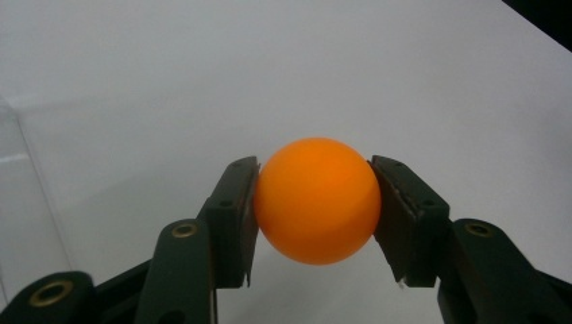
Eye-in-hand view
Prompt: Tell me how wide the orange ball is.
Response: The width across the orange ball works out to 3.6 cm.

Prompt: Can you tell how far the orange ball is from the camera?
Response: Along the camera's viewing axis, the orange ball is 7.7 cm out.

